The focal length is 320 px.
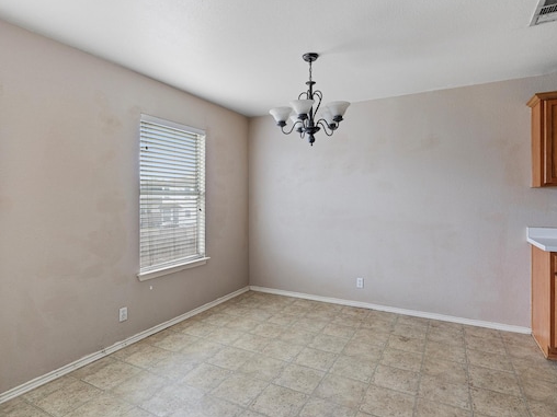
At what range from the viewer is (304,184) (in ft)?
14.3

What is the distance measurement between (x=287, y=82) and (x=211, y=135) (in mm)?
1262

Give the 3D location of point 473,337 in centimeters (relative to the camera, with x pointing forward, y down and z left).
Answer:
(316, 126, -191)

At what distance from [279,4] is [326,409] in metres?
2.61

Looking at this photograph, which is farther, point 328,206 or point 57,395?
point 328,206

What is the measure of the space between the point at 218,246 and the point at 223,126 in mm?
1595

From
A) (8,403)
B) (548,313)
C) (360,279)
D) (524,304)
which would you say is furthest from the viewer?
(360,279)

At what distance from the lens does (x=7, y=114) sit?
7.12 ft

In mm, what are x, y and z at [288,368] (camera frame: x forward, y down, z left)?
(2631, 1296, -86)

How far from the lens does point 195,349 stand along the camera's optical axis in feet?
9.68

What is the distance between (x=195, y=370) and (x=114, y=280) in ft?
3.56

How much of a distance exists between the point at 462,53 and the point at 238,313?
3.47m

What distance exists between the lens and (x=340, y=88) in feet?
11.4

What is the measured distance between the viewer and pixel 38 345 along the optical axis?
2377 millimetres

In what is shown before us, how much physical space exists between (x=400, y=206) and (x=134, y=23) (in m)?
3.17

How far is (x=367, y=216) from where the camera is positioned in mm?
3961

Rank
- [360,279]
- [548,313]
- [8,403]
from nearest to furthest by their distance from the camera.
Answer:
[8,403]
[548,313]
[360,279]

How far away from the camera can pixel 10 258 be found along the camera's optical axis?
222 centimetres

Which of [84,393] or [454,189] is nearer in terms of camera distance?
[84,393]

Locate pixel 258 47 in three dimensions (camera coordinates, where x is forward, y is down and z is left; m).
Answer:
(2.53, -1.29, 0.16)

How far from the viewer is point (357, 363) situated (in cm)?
269

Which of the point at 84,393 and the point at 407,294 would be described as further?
the point at 407,294

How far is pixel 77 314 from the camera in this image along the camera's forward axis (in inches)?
103
